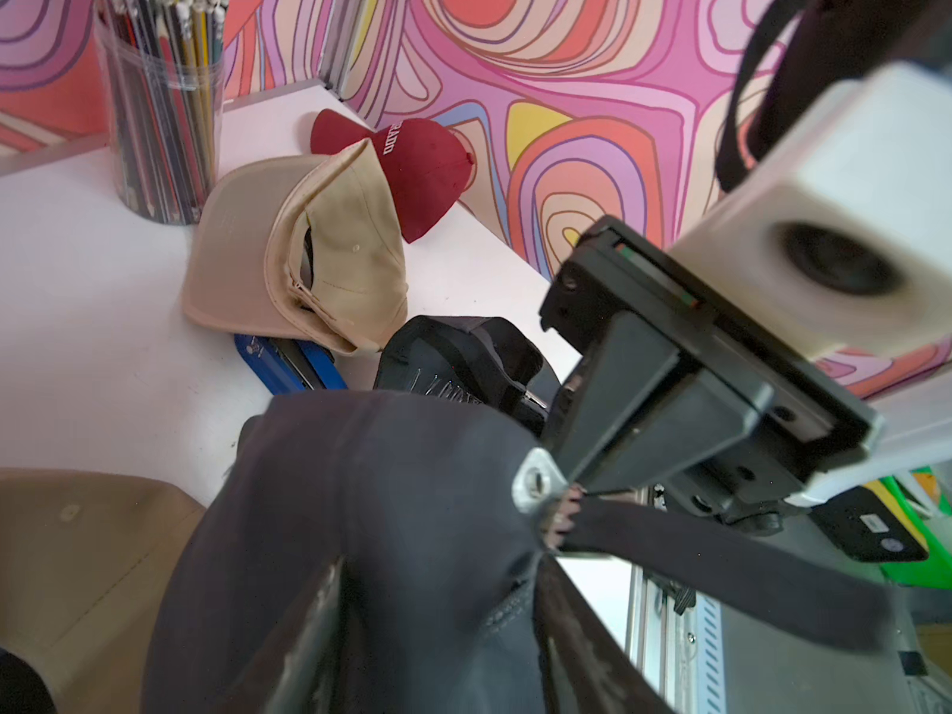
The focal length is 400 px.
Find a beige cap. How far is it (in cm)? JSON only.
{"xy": [246, 293], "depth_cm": 35.5}
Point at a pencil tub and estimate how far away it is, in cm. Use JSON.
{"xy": [163, 68], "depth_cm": 29.1}
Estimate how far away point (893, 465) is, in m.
0.339
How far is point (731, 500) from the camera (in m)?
0.143
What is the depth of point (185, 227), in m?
0.402
